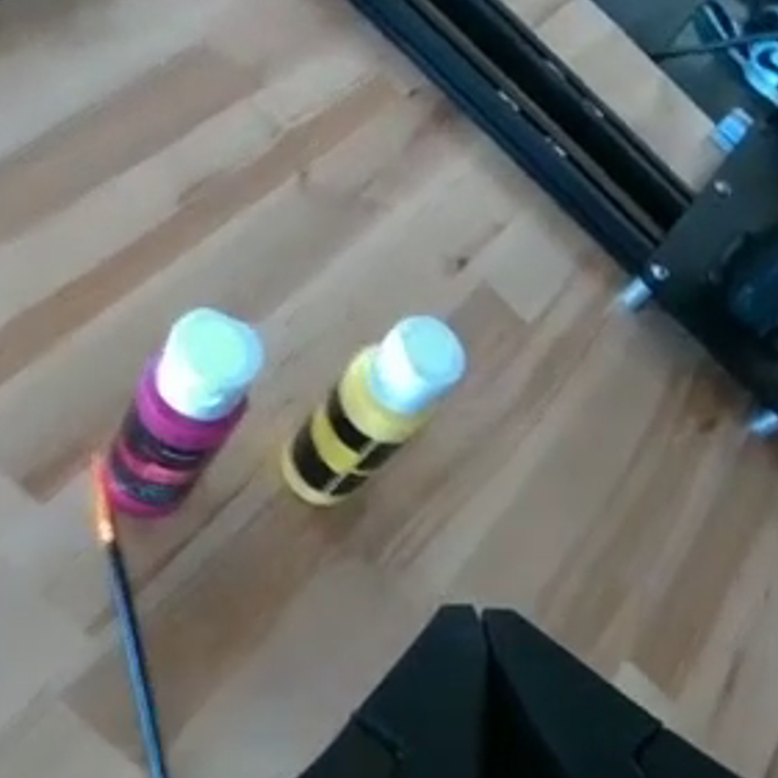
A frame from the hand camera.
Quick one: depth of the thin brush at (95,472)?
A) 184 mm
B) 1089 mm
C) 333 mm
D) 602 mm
C
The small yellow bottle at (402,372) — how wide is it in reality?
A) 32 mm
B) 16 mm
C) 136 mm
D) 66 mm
A
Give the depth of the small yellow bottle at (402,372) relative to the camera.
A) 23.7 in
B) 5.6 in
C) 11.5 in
C
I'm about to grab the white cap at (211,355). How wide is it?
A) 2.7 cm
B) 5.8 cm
A
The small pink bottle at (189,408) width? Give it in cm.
3.1 cm.
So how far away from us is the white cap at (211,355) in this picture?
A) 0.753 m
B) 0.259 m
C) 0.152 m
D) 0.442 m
B
